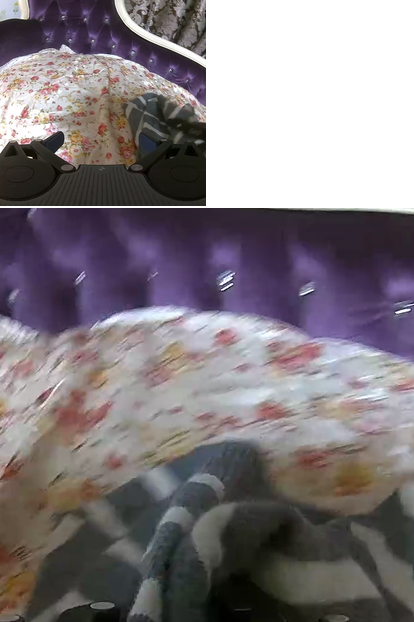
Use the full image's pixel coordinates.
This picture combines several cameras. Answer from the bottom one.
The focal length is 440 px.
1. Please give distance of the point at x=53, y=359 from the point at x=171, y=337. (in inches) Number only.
4.7
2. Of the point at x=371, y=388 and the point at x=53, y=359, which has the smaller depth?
point at x=371, y=388
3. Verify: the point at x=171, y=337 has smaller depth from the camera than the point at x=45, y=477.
No
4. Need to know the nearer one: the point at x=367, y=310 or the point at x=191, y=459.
point at x=191, y=459
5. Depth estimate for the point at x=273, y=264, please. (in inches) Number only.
16.6
